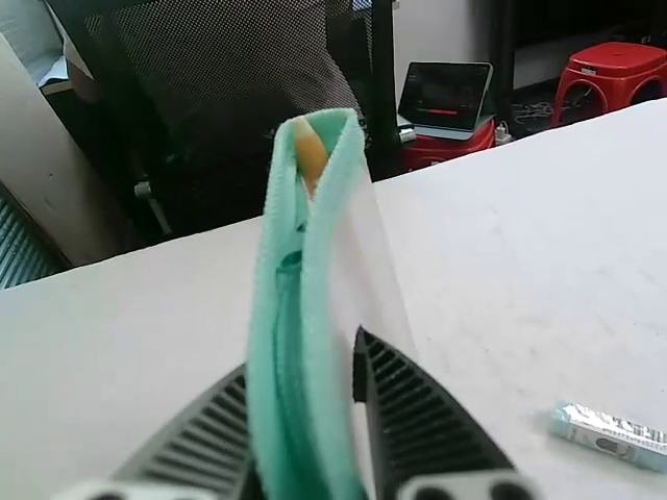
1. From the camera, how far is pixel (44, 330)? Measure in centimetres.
Estimated at 42.8 centimetres.
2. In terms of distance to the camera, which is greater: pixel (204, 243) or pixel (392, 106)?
My answer is pixel (392, 106).
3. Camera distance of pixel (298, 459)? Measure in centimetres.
Looks like 9.0 centimetres.
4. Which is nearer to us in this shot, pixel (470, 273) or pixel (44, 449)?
Pixel (44, 449) is closest.
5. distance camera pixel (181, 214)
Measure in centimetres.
It's about 82.8 centimetres away.
